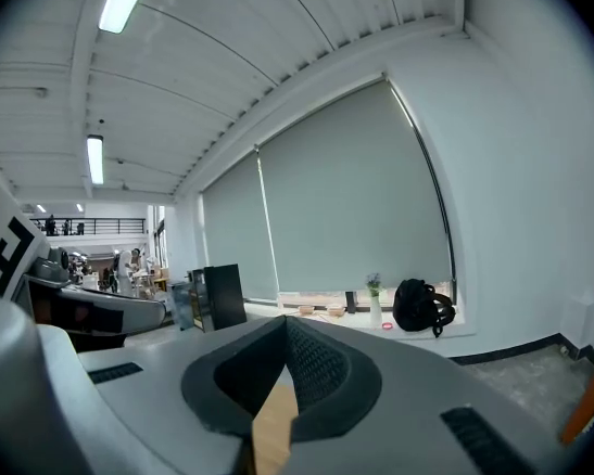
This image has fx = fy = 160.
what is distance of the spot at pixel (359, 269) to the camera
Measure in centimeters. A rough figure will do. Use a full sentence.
In camera coordinates, the spot at pixel (359, 269) has a depth of 135 centimeters.
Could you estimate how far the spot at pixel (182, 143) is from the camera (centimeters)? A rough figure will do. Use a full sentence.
Seen from the camera, the spot at pixel (182, 143) lies at a depth of 186 centimeters.
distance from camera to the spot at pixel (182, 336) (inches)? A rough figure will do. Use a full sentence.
Relative to the camera, the spot at pixel (182, 336) sits at a depth of 76 inches.
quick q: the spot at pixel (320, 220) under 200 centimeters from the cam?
yes
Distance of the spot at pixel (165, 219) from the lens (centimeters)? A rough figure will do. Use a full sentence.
The depth of the spot at pixel (165, 219) is 394 centimeters.
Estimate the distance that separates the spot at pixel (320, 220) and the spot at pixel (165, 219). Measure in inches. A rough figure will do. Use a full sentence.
The segment joining the spot at pixel (320, 220) and the spot at pixel (165, 219) has a length of 186 inches.
